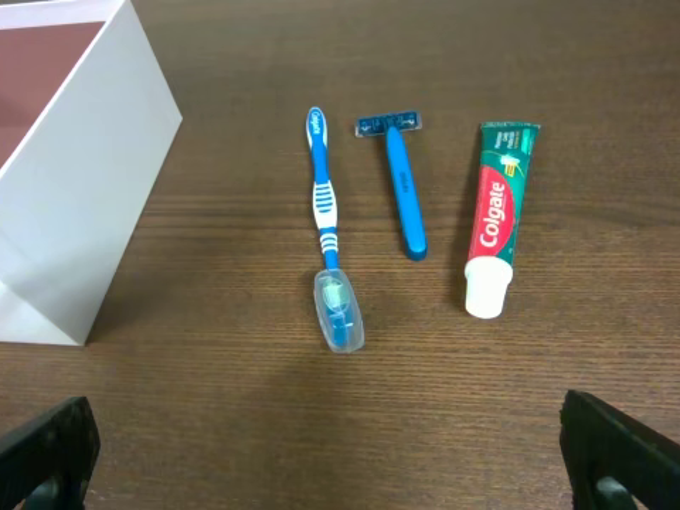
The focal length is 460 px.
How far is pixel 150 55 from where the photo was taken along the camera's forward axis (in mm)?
294

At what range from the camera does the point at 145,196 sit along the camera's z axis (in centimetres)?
29.2

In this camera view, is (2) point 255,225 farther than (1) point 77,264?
Yes

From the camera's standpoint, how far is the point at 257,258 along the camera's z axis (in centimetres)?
25.9

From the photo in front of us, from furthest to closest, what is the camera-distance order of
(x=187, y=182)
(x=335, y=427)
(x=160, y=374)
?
1. (x=187, y=182)
2. (x=160, y=374)
3. (x=335, y=427)

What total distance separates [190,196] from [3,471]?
9.61 inches

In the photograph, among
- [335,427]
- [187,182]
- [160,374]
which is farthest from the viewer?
[187,182]

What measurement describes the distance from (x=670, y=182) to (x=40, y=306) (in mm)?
334

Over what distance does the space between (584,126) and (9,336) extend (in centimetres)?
35.8

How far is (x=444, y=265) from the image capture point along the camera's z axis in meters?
0.245

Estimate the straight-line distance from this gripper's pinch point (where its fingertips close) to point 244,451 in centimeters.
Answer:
12.0

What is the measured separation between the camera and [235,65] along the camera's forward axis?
385 mm

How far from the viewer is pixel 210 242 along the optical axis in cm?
27.0

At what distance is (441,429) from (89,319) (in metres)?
0.186

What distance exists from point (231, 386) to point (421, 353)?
0.091 meters

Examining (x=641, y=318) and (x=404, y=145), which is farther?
(x=404, y=145)

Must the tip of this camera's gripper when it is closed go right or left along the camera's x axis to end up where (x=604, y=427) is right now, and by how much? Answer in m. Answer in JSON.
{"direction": "right", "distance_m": 0.051}

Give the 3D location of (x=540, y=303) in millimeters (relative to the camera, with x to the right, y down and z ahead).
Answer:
(96, 24, 226)

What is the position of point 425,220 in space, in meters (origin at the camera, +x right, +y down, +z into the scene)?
(0.048, -0.020, 0.263)

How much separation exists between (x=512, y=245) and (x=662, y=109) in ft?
0.545

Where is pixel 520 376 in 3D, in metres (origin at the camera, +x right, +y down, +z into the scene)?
(0.079, 0.053, 0.206)

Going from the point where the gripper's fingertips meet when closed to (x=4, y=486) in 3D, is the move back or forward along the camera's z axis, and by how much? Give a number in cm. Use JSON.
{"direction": "back", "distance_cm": 2.8}

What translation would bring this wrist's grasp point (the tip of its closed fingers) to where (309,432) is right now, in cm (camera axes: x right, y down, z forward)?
(-0.8, 4.3, 10.5)

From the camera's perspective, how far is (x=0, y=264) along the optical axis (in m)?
0.182

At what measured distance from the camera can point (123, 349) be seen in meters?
0.232

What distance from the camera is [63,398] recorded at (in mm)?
219

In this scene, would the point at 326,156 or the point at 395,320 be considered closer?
the point at 395,320
